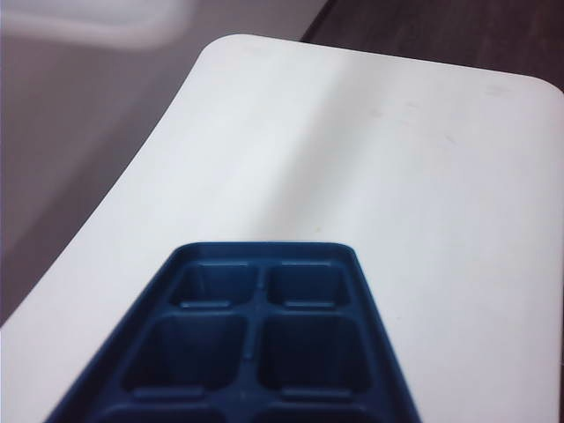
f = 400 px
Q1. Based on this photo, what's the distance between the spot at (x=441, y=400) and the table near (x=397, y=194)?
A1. Just about 18.4 cm.

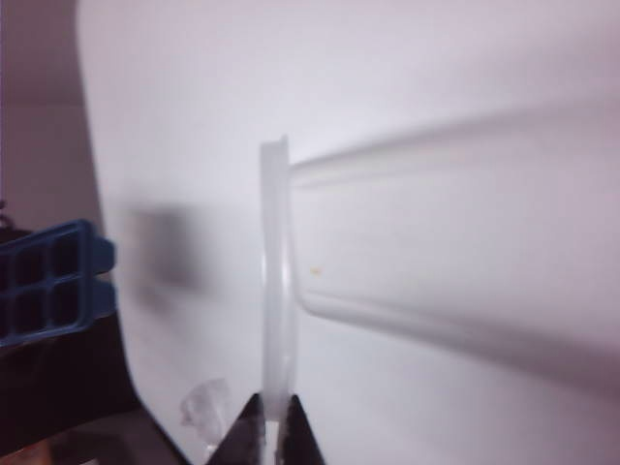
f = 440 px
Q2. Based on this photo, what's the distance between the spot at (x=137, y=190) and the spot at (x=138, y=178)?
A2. Just about 1.3 cm.

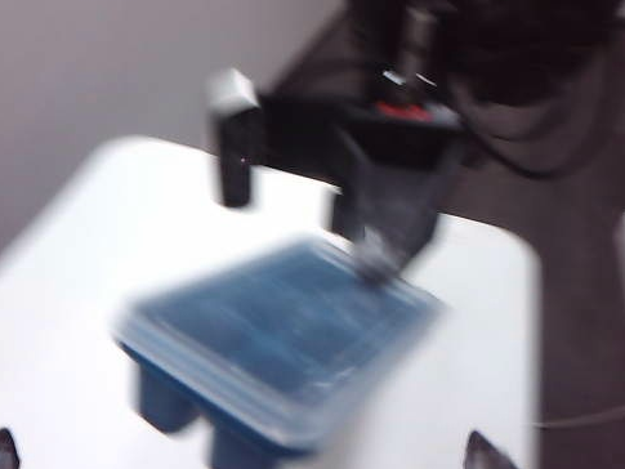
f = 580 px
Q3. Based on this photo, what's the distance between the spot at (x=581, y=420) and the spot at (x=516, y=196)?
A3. Just about 72.0 cm.

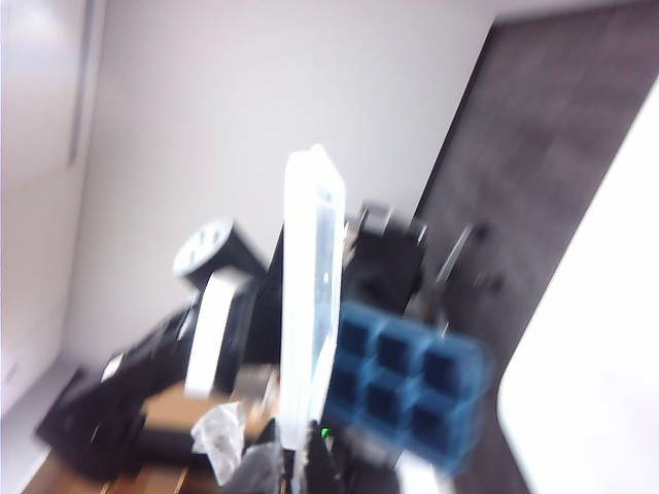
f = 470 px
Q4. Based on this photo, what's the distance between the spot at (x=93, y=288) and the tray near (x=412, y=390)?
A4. Just about 341.9 cm.

